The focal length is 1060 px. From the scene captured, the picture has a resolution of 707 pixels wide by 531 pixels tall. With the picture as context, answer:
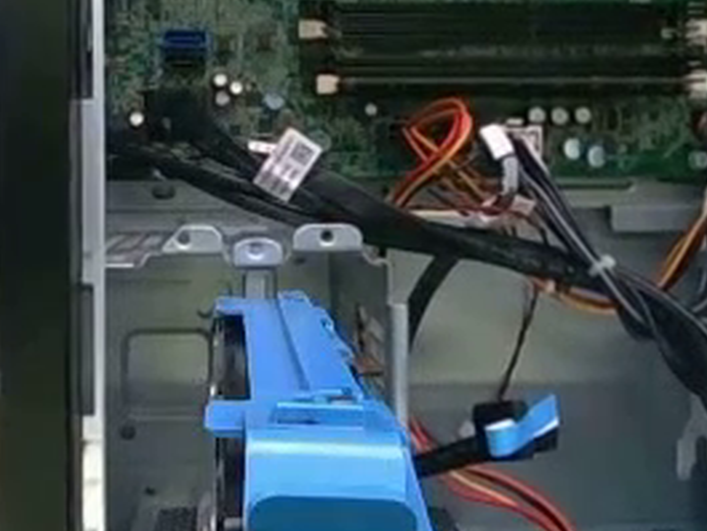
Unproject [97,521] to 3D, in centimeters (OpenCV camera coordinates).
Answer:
(-6.2, 6.2, 25.9)

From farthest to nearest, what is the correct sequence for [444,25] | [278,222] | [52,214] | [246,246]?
[444,25] → [278,222] → [246,246] → [52,214]

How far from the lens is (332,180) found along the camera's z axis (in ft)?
1.12

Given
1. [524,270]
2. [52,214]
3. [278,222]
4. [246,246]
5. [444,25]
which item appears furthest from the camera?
[444,25]

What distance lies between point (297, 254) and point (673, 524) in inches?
10.16

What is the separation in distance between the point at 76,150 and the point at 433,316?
0.718 ft

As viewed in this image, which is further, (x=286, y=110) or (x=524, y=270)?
(x=286, y=110)

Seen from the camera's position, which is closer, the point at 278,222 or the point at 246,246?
the point at 246,246

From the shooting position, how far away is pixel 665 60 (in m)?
0.41

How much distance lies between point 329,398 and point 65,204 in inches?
4.73

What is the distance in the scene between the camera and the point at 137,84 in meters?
0.40

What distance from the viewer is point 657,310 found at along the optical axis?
14.50 inches

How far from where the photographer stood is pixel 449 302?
0.44 m

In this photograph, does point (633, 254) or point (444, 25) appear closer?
point (444, 25)

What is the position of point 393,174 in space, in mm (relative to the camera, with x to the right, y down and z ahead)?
(15, -35, 411)

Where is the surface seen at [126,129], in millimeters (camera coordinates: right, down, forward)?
(-79, -47, 363)

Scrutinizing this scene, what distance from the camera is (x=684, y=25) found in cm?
40.9

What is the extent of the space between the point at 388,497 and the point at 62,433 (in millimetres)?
151

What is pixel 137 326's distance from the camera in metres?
0.42

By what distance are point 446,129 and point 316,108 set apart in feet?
0.18

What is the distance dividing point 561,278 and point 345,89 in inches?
4.01

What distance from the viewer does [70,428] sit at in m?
0.25

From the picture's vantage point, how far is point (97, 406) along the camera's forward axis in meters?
0.26
